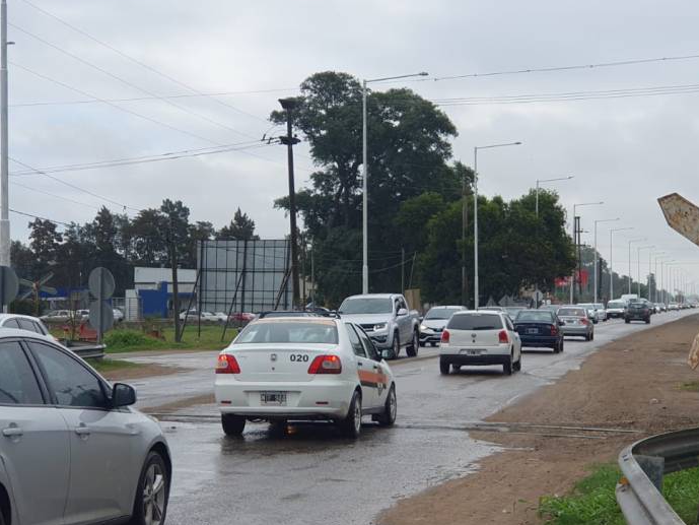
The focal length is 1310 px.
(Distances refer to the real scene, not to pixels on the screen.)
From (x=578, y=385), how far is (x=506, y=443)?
11.2m

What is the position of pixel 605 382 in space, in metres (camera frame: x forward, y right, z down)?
(28.23, 5.47, 2.56)

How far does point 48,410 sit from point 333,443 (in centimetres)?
861

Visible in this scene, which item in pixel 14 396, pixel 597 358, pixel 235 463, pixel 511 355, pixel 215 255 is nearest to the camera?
pixel 14 396

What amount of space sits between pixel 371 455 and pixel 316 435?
2400 millimetres

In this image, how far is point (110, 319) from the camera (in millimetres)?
32387

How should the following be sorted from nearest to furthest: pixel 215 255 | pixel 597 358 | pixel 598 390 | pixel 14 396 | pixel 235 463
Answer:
pixel 14 396
pixel 235 463
pixel 598 390
pixel 597 358
pixel 215 255

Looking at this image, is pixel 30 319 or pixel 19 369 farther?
pixel 30 319

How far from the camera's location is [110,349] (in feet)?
145

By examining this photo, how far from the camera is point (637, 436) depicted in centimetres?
1725

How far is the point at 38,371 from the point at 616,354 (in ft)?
118

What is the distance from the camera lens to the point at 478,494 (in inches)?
474

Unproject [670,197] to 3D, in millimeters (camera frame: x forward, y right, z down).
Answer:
(5906, 1431, -289)

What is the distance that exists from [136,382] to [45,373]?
20.3 m

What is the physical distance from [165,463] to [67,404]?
5.19ft

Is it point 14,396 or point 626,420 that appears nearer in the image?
point 14,396

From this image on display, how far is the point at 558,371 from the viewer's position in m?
33.5

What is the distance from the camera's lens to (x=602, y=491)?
33.9ft

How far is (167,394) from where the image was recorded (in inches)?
949

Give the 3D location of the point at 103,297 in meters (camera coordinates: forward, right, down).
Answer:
(31.44, -5.90, 0.83)

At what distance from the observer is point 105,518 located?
856 cm

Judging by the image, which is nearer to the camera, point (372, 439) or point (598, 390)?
point (372, 439)

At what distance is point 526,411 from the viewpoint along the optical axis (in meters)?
21.1
